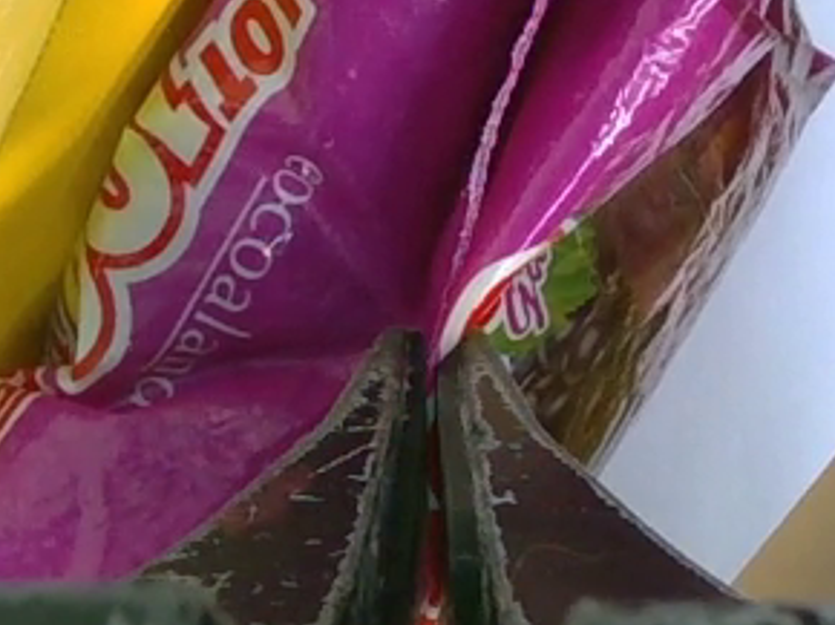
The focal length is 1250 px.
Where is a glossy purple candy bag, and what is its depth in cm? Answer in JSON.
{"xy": [488, 93], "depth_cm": 12.8}
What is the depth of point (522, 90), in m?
0.127
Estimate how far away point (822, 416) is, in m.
0.487
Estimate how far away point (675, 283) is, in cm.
15.6
